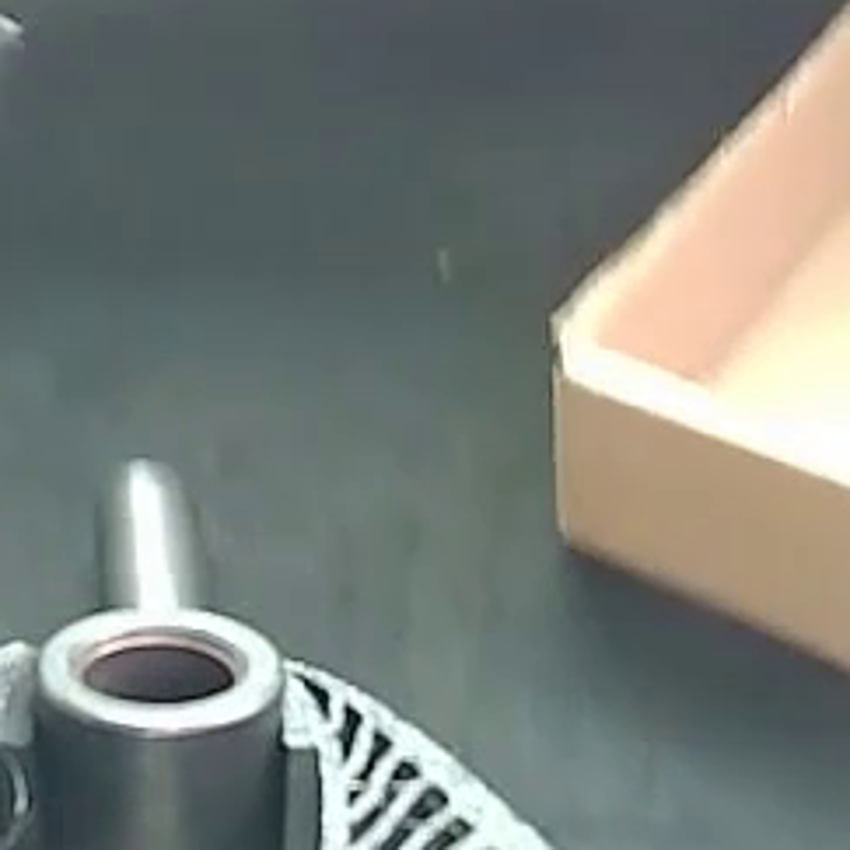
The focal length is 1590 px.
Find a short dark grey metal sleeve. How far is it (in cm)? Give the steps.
Pixel: (173, 809)
Endpoints: (40, 795), (281, 795)
Size in the image = 281 − 40 = 241 px
Physical size ≈ 1.9 cm
Depth = focal length × physical size ÷ size in the image = 1590 × 1.9 ÷ 241 = 12.5 cm
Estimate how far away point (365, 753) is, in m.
0.122
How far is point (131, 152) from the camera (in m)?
0.387
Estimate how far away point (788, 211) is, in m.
0.296
